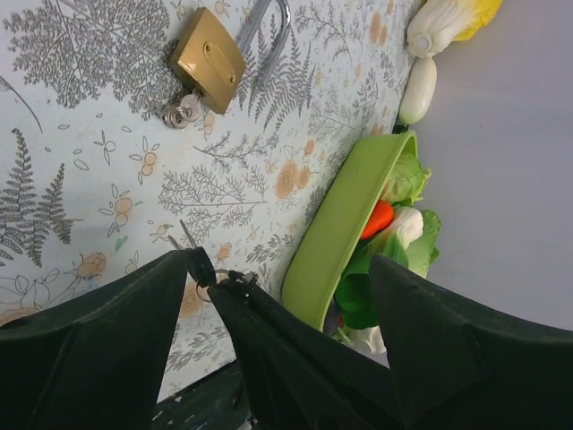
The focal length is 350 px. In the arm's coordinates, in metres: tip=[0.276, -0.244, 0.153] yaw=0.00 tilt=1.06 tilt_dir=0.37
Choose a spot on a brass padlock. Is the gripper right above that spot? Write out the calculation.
Brass padlock: at (208, 60)
Where the gripper would land: (84, 186)
Gap right in the image: about 0.094 m
Gap up in the image: about 0.060 m
Image right, in the arm's axes = (cos(yaw), sin(yaw)) = (cos(0.00), sin(0.00)) = (1.000, 0.000)
Image up, in the arm's axes = (-sin(yaw), cos(yaw)) = (0.000, 1.000)
Move = gap right * image right + gap up * image up = 0.094 * (1.000, 0.000) + 0.060 * (0.000, 1.000) = (0.094, 0.060) m
New position = tip + move = (0.276, -0.244) + (0.094, 0.060) = (0.370, -0.184) m
Distance to move = sqrt(0.094^2 + 0.060^2) = 0.112 m
Lined up (within 0.02 m)? 0.112 >= 0.02, so no
